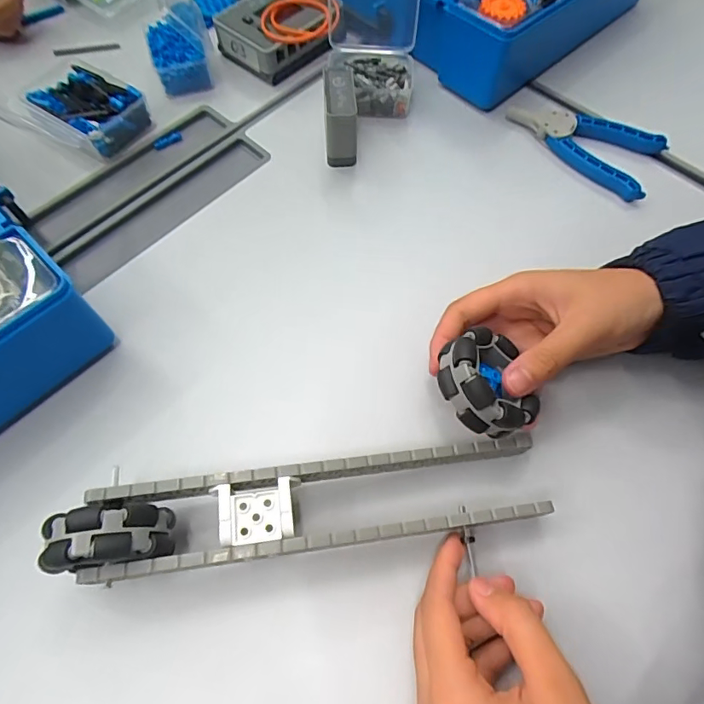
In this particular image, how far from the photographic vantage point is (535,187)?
0.406 meters

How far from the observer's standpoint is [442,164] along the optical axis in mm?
413

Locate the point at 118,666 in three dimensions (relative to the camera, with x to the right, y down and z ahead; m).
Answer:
(-0.129, 0.174, 0.265)

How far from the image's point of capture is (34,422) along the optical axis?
11.93 inches

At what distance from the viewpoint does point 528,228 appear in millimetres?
411

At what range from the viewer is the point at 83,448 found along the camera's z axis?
309mm

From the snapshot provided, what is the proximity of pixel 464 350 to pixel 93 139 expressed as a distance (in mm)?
342

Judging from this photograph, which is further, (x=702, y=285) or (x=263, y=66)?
(x=263, y=66)

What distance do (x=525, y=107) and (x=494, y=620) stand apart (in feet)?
1.305

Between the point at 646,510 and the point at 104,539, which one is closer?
the point at 104,539

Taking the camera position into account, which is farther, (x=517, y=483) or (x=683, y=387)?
(x=683, y=387)

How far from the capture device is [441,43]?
42.0cm

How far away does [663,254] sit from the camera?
289 mm

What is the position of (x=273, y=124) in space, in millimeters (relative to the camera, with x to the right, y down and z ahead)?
(-68, -197, 416)

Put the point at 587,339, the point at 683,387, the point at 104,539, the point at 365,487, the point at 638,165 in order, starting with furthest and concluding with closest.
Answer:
the point at 638,165 → the point at 683,387 → the point at 365,487 → the point at 587,339 → the point at 104,539

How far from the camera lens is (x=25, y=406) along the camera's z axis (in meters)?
0.304

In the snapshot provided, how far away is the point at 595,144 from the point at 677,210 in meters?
0.087

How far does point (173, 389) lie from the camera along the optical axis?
0.336m

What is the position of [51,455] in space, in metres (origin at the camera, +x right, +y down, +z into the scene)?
(-0.189, 0.065, 0.302)

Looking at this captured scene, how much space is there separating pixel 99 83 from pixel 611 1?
0.466 metres

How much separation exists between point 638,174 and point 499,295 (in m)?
0.218

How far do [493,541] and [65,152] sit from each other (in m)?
0.446

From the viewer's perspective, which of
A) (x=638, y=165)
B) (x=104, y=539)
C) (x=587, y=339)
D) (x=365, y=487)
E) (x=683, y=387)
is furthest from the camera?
(x=638, y=165)
